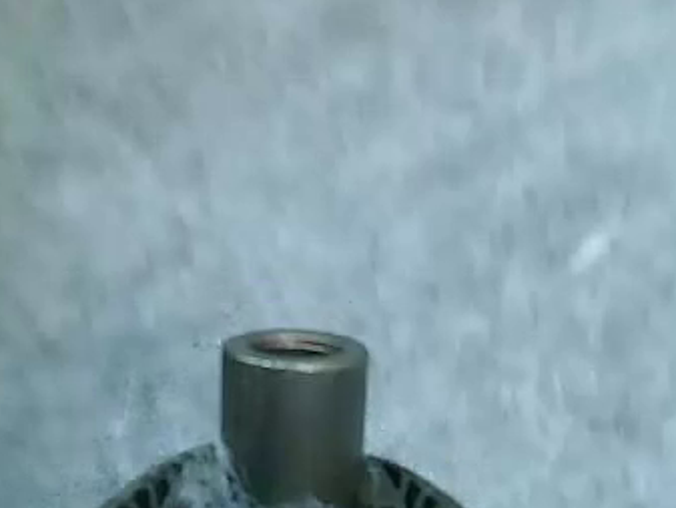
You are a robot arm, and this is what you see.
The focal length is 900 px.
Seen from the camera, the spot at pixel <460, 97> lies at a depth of 197 mm.
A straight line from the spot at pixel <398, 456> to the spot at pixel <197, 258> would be 61 mm long.
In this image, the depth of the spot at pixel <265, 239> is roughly 195 mm.
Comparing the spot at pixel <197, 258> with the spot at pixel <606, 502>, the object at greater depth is the spot at pixel <197, 258>.
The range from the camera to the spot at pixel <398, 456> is 176 mm.
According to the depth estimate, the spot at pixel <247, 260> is 194 mm from the camera.
